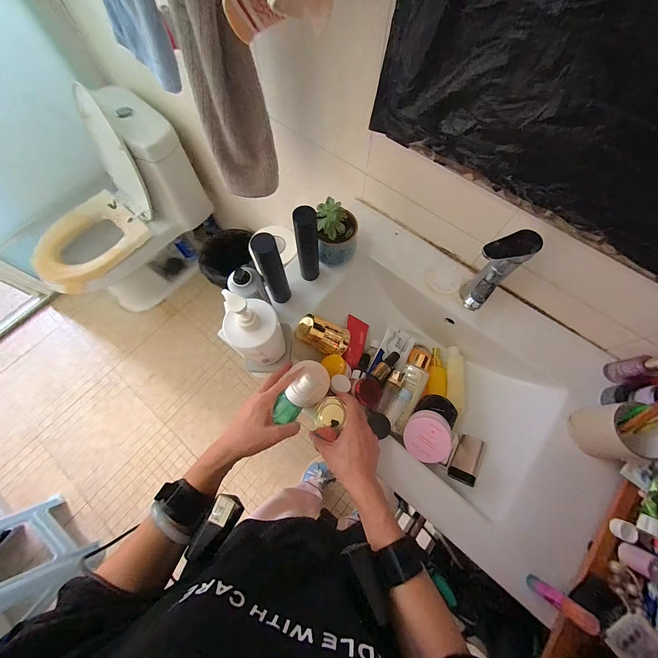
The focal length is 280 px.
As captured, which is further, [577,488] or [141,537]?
[577,488]

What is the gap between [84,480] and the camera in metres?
1.079

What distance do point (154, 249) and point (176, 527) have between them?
3.859 ft

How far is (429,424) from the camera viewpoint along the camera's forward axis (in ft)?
1.564

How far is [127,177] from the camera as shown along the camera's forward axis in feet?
3.485

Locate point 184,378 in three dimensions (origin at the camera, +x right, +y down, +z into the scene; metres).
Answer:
(-0.661, 0.226, 1.278)

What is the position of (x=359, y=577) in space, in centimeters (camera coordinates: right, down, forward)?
(3.4, 27.5, 30.9)

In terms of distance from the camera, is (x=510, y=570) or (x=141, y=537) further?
(x=510, y=570)

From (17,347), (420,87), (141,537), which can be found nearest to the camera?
(141,537)

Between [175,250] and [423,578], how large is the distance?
4.966ft

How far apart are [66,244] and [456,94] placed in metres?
1.450

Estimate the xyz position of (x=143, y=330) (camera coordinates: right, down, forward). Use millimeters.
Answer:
(-893, 8, 1344)

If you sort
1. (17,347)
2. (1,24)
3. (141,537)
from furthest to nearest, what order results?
(17,347) → (1,24) → (141,537)

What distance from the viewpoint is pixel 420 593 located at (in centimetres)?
30.3

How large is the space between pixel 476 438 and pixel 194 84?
81.7 cm

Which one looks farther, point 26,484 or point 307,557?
point 26,484

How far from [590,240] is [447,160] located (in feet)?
0.808

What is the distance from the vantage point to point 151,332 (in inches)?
53.10

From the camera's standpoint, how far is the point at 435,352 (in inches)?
25.93

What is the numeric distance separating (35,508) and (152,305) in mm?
862

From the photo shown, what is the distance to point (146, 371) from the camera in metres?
1.281

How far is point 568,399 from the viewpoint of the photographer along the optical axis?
1.688ft

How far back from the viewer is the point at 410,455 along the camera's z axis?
497 millimetres
